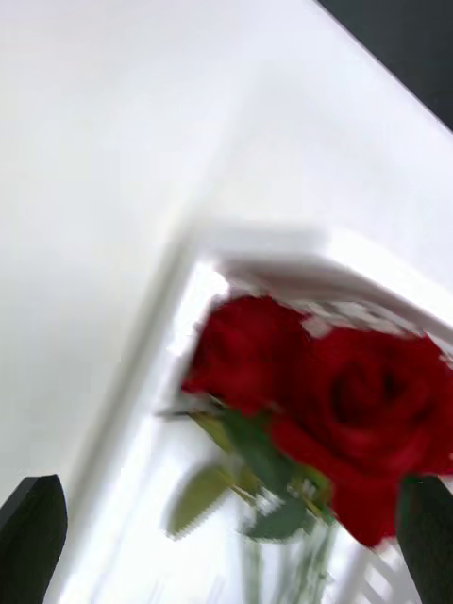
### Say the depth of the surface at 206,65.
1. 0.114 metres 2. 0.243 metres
2.

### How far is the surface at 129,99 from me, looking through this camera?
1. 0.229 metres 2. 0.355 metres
1.

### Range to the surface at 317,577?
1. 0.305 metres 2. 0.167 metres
1.

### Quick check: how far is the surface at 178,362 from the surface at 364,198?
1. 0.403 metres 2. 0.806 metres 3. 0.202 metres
3.

